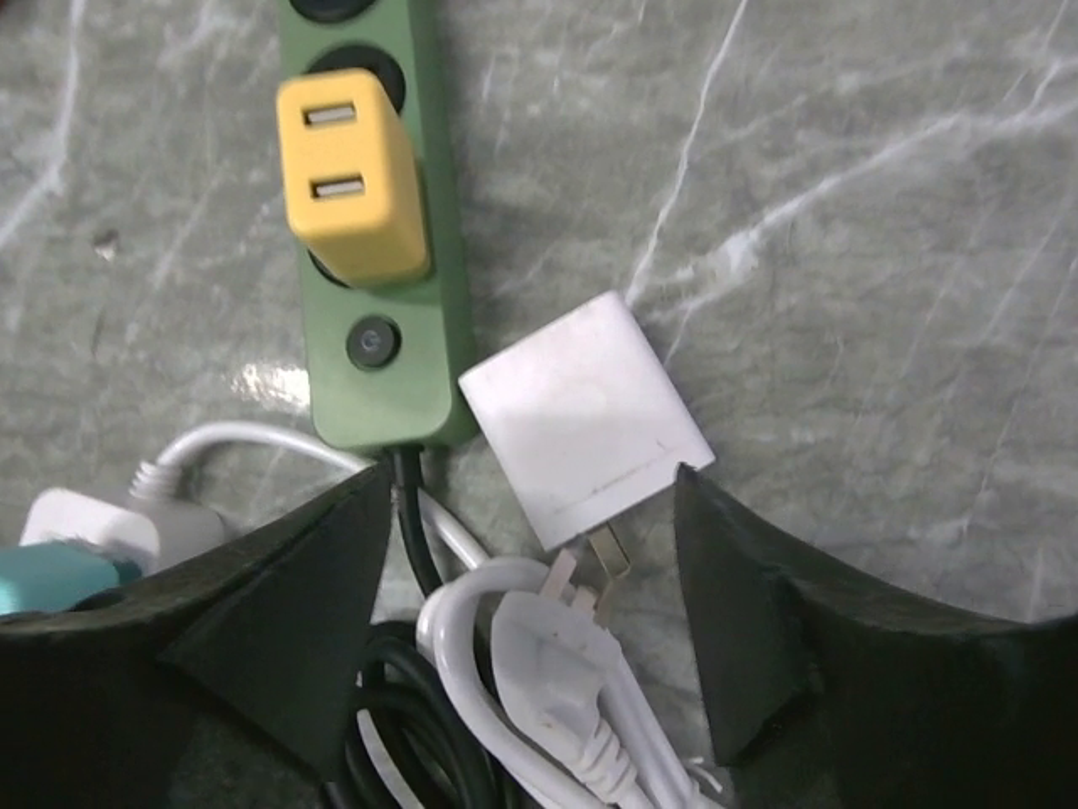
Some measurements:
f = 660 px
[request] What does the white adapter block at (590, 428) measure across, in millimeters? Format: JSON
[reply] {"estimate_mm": 51}
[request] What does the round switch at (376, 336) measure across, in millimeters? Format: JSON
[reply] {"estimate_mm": 16}
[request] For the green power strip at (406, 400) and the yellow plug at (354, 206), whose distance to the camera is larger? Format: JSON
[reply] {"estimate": "green power strip"}
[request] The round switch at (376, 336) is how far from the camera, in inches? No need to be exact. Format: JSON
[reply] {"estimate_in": 8}
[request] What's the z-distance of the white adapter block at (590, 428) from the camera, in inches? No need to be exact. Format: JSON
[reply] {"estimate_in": 7}
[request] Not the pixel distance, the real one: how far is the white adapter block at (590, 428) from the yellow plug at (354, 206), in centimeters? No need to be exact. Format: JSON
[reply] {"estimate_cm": 8}
